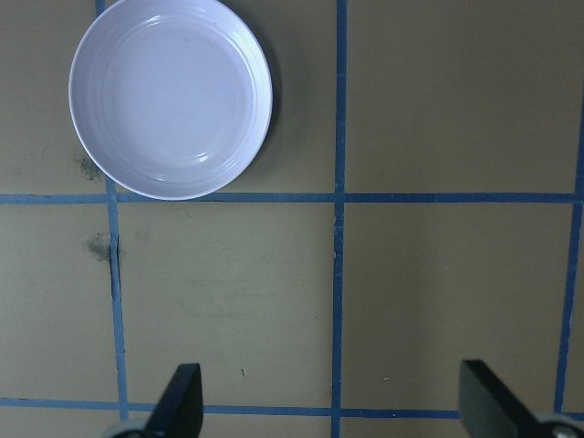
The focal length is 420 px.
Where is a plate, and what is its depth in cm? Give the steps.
Position in the image: (171, 84)
Edge pixels: (69, 99), (271, 99)
Apparent size = 271 - 69 = 202 px
True size ≈ 19.6 cm
Depth = focal length × true size / apparent size = 420 × 19.6 / 202 = 40.8 cm
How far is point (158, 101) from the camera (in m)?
0.428
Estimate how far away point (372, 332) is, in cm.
45.2
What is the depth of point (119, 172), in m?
0.423
